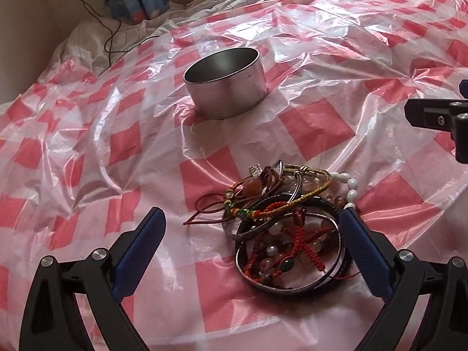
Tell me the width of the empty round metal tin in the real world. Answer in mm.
90
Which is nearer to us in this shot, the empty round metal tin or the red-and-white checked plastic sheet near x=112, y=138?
empty round metal tin
